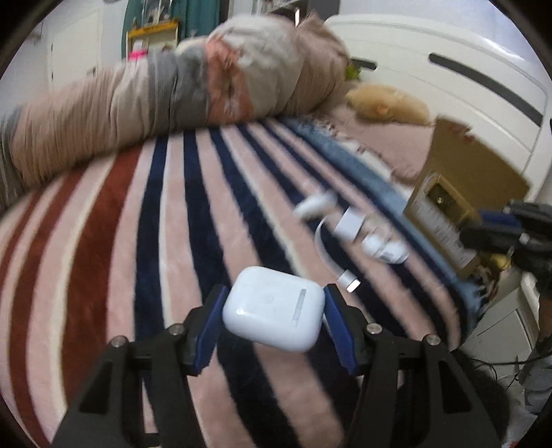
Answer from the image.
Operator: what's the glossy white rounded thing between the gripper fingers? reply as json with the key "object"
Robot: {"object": "earbud case"}
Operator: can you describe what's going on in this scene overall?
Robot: a gripper with dark fingers is holding a small glossy white item over a bed. the bed has a patterned cover with a few small white things lying on it, and there's a rolled-up bundle of bedding at the back. on the right, part of another dark gripper is holding an open box.
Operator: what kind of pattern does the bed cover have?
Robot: stripes with zigzag edges
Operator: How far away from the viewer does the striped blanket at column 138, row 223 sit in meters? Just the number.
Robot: 0.238
